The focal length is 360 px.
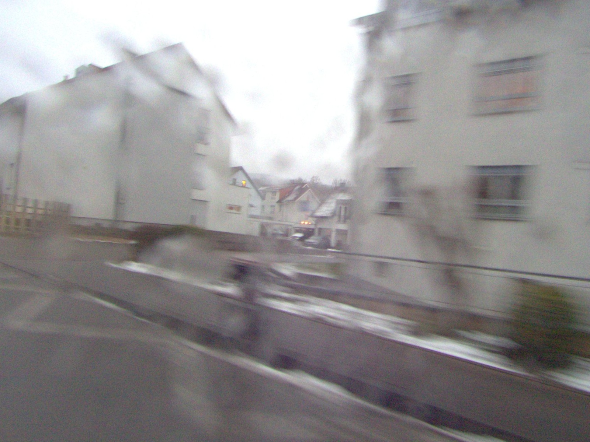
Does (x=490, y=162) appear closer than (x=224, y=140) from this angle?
Yes

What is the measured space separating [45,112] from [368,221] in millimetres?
15717

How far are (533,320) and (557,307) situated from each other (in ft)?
1.08

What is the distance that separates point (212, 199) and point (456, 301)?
2064cm

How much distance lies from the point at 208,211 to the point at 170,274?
1673 cm

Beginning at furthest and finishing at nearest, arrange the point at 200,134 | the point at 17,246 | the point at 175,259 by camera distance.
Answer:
the point at 200,134
the point at 17,246
the point at 175,259

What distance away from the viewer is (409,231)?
10.6 metres

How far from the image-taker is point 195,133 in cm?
2176

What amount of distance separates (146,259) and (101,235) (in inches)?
449

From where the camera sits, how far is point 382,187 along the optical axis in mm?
11193

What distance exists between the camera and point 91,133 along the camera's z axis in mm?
18931

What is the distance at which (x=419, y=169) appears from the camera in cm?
1054

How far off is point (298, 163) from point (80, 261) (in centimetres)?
895

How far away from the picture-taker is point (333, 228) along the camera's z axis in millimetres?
45766

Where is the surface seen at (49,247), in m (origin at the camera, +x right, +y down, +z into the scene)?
(-7.28, 0.76, 11.36)

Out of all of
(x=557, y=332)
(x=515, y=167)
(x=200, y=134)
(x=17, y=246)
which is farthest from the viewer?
(x=200, y=134)

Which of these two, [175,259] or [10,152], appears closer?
[175,259]

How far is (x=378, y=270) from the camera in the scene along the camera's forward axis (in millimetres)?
11198

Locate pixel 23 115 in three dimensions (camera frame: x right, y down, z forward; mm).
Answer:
(-12003, -4470, 17130)

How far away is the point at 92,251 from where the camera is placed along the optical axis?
1181cm

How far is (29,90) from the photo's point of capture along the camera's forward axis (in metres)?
17.1

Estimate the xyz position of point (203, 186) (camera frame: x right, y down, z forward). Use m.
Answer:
(-5.75, -2.09, 23.65)

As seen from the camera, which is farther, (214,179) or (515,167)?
(214,179)
